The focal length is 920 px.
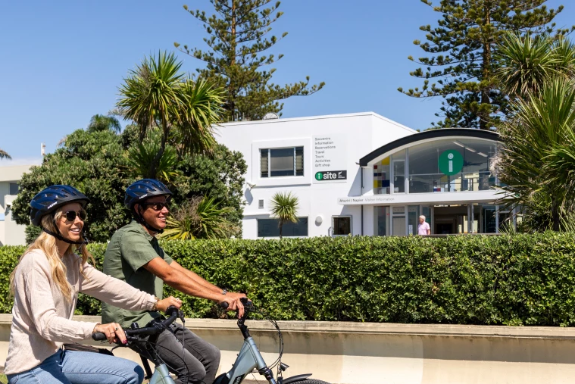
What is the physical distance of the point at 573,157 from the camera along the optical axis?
42.0ft

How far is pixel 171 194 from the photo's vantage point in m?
6.14

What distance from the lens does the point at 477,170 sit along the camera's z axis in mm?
41533

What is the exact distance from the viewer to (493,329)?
9729mm

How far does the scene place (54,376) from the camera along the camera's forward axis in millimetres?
4304

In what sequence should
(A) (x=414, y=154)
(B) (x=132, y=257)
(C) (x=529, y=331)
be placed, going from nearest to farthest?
(B) (x=132, y=257), (C) (x=529, y=331), (A) (x=414, y=154)

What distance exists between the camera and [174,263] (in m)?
5.55

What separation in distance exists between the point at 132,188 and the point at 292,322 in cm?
531

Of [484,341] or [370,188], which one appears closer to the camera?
[484,341]

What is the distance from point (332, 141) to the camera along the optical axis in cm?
4493

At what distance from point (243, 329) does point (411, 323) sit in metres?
5.22

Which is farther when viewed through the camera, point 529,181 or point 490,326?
point 529,181

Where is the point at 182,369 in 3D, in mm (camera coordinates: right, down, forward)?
(-608, 1036, 5310)

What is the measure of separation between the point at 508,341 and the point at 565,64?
29.9ft

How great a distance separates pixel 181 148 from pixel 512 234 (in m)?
10.0

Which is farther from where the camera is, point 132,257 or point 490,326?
point 490,326

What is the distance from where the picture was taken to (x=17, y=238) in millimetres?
60481

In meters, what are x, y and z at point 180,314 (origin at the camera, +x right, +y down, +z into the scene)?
(-0.56, 0.64, 4.79)

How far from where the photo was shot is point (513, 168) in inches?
562

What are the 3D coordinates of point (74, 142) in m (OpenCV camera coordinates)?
(-9.53, -2.19, 41.53)

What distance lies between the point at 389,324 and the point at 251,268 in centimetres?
208

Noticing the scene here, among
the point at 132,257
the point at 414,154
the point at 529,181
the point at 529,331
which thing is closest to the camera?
the point at 132,257

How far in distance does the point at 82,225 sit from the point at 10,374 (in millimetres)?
779
